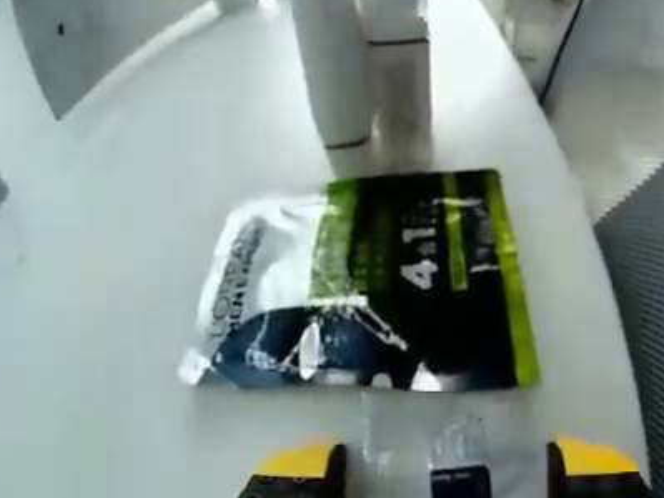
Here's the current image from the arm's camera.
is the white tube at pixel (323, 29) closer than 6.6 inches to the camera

yes

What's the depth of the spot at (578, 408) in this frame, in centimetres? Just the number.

9.9

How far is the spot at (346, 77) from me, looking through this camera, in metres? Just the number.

0.145

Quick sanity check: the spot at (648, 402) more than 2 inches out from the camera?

yes

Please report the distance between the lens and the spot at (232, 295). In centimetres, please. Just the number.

17.5

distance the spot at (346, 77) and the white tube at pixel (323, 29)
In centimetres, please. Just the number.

2.7

